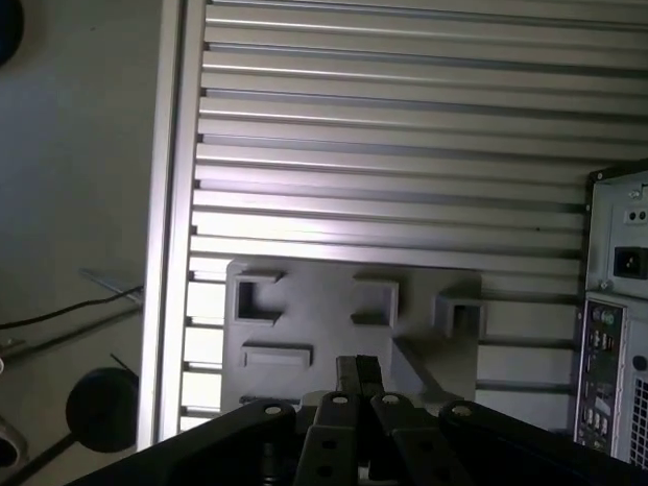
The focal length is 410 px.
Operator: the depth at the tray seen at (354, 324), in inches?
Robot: Roughly 13.3 inches from the viewpoint.
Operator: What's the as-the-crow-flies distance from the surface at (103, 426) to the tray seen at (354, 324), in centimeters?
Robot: It's about 111.1 centimeters.
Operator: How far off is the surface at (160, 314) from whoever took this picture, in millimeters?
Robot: About 357 millimeters from the camera.
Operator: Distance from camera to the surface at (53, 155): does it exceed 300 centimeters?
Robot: no
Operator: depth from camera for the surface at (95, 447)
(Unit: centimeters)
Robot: Somewhere near 113.3 centimeters.
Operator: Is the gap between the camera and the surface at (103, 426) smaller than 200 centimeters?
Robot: yes
